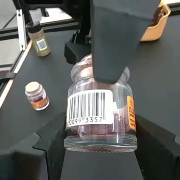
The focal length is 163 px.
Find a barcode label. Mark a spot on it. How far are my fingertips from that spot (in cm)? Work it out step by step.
Where the fingertips would meet: pixel (102, 118), depth ~ 10.9 cm
Barcode label: pixel (86, 115), depth ~ 8.2 cm
Forward = object depth - fingertip depth = 8.2 - 10.9 = -2.7 cm
Right of the fingertips ~ -1.0 cm
Down from the fingertips ~ -0.6 cm
Distance = sqrt(forward**2 + right**2 + down**2) = sqrt((-2.7)**2 + (-1.0)**2 + (-0.6)**2) = 2.9 cm
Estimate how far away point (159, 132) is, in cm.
7.6
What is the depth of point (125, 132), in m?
0.080
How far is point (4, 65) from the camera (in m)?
2.155
